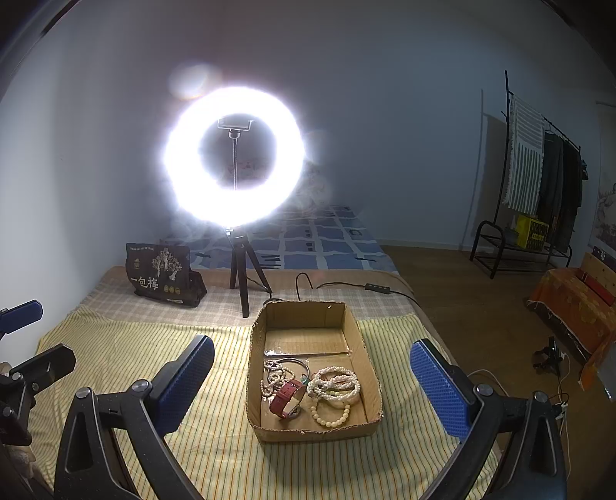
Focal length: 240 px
Give me the range from the camera to the box at column 256, row 385.

315 millimeters

Estimate how far the red watch at column 287, row 398 lies from the box at column 256, row 385 in the physical scene.

68 millimeters

What's the as-the-crow-flies distance from the spot at pixel column 424, row 192 to the striped cloth at column 162, row 346?

1960 millimeters

How far is the red watch at column 287, row 398 from where the picture was taken?

269 millimeters

When you look at this picture and think about how far things are from the camera, which would you say is nearer, the striped cloth at column 162, row 346 or the spot at pixel column 439, row 299?

The striped cloth at column 162, row 346

Depth to the spot at pixel column 424, row 192, please.

1708 millimeters

